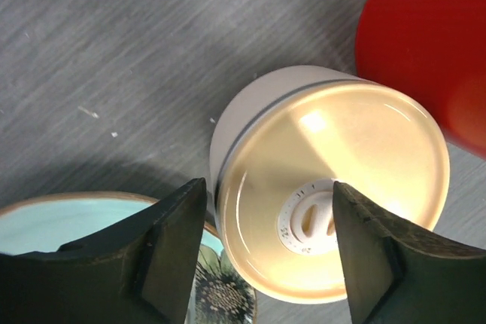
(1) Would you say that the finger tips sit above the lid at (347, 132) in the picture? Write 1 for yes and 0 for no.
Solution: 0
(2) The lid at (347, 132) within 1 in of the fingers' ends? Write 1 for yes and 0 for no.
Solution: 0
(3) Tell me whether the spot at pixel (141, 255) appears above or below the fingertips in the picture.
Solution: below
